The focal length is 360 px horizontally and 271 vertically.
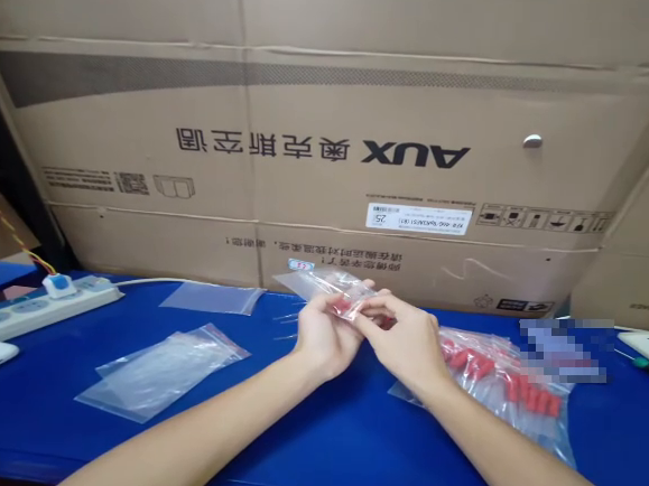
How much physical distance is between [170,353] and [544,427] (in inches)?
18.02

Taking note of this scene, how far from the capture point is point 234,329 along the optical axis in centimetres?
52.0

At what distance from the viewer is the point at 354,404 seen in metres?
0.365

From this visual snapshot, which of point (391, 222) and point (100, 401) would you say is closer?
point (100, 401)

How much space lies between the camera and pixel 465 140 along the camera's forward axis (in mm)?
466

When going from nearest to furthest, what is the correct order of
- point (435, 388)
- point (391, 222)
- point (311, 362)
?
point (435, 388) → point (311, 362) → point (391, 222)

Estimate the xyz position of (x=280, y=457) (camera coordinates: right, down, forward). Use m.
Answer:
(-0.041, 0.263, 0.299)

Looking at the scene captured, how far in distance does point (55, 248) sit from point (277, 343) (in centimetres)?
48.9

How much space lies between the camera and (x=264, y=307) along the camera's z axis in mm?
589

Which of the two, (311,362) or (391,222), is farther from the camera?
(391,222)

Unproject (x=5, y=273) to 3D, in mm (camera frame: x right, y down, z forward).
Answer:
(-529, 70, 620)

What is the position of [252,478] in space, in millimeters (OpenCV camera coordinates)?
(-66, 279, 286)

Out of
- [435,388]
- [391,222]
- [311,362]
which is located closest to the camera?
[435,388]

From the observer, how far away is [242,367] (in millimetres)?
437

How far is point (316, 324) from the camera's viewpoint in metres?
0.372

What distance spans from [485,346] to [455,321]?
0.165 meters

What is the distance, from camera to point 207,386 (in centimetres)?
40.0

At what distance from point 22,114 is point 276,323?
52.1 centimetres

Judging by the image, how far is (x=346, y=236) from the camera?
1.840ft

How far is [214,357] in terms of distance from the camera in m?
0.447

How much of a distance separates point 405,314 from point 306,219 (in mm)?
267

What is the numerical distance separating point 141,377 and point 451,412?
35.0 centimetres
